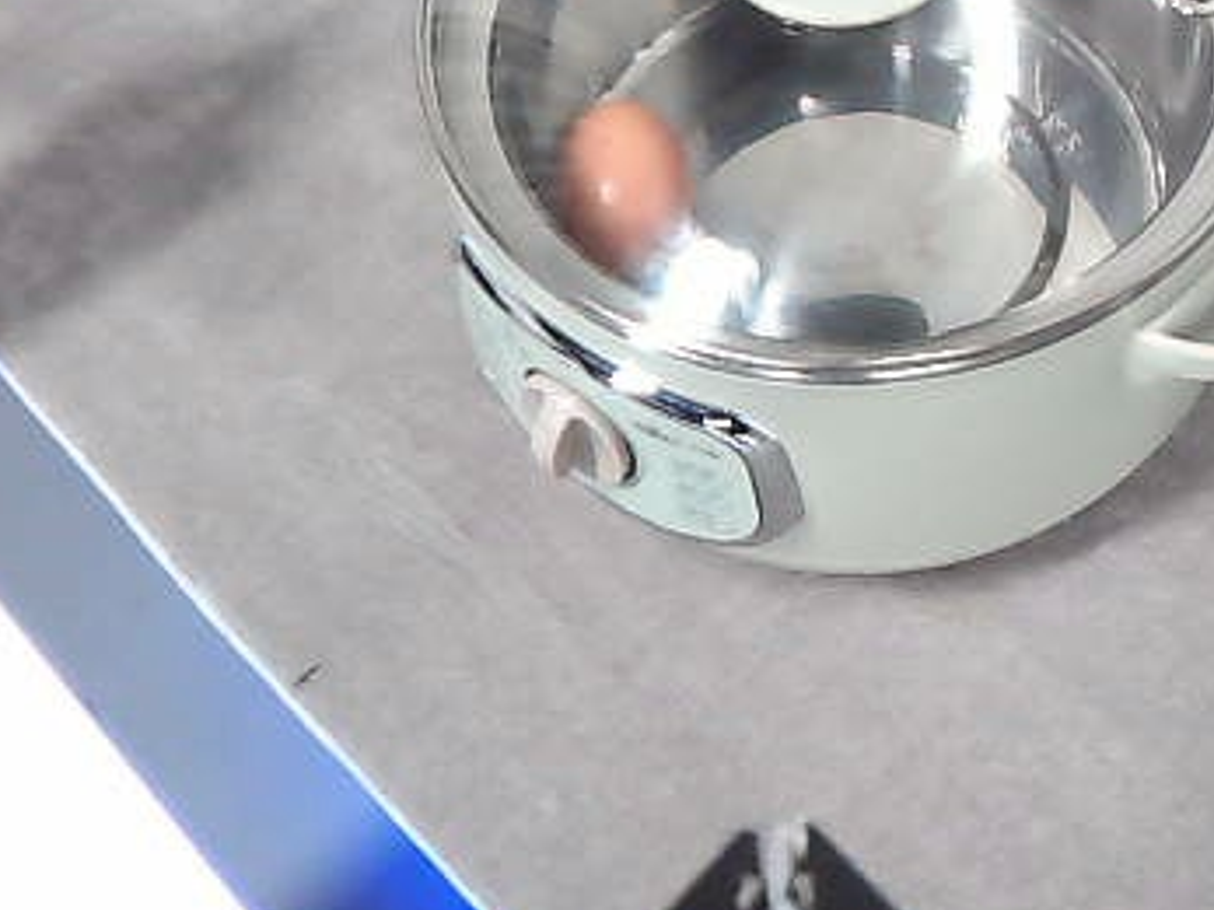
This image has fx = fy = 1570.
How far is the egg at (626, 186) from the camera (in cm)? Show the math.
Real size: about 4.2 cm
Edges: (570, 130), (669, 229)
Apparent size = sqrt((669 - 570)^2 + (229 - 130)^2) = 140 px
Depth = focal length * real size / apparent size = 1570 * 4.2 / 140 = 47.1 cm
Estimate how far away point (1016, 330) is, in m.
0.39
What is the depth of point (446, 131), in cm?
42.5
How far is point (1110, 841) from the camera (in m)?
0.47
